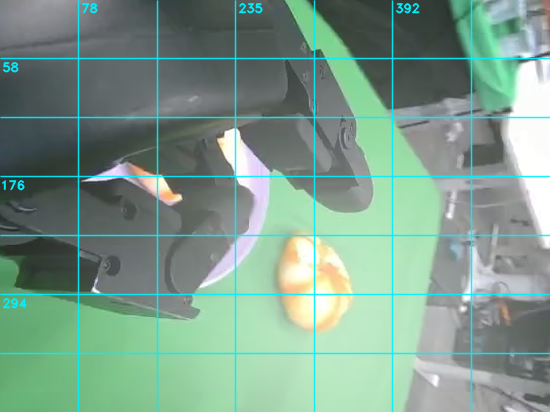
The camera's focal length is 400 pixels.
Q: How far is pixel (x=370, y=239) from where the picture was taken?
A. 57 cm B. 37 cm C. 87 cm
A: A
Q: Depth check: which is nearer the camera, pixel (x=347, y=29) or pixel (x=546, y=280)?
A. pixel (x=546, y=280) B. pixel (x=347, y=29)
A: B
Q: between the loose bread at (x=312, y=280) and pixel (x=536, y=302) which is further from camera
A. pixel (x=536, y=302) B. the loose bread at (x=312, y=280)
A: A
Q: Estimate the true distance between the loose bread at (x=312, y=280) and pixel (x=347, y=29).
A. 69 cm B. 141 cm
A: A
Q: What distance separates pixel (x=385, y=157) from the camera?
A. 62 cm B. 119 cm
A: A
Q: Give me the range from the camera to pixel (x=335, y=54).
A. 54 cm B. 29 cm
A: A
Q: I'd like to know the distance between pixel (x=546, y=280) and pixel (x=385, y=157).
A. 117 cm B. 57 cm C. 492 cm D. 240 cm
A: D
